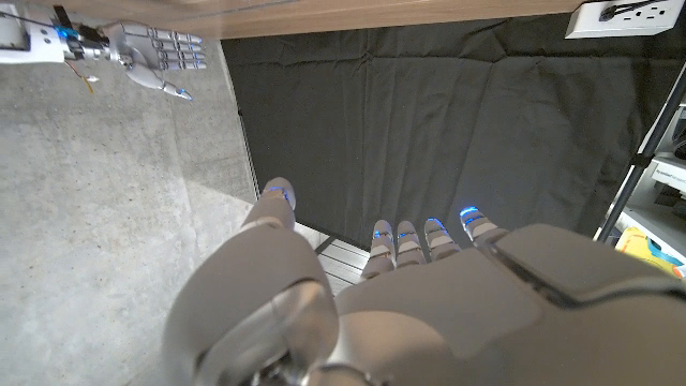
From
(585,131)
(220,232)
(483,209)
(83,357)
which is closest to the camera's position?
(585,131)

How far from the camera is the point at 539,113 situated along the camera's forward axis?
2.237ft

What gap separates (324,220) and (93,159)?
3.034 feet

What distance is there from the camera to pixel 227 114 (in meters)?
1.270

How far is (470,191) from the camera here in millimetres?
853

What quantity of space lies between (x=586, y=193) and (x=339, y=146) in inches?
32.99

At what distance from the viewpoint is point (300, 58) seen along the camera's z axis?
3.195ft

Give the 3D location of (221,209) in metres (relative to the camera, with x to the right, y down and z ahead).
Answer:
(-0.710, 0.025, 1.374)

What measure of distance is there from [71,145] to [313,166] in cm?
84.8

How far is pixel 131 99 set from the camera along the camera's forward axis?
0.903 metres

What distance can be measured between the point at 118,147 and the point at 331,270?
166.2cm

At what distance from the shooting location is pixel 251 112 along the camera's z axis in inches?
49.74

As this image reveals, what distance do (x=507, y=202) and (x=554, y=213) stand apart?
12.7 cm

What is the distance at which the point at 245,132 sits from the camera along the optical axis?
4.445ft

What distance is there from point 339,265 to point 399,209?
1360 mm

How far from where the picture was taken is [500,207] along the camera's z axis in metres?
0.820

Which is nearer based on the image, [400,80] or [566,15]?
[566,15]

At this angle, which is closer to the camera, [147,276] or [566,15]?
[566,15]

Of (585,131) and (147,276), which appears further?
(147,276)

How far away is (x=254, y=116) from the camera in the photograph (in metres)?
1.264

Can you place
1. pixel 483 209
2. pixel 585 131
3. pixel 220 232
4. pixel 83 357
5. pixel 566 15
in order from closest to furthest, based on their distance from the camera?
pixel 566 15
pixel 585 131
pixel 483 209
pixel 83 357
pixel 220 232

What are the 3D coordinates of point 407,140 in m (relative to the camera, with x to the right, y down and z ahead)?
(0.241, -0.222, 0.899)

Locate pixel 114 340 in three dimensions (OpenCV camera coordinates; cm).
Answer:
(-98.8, 53.5, 102.0)
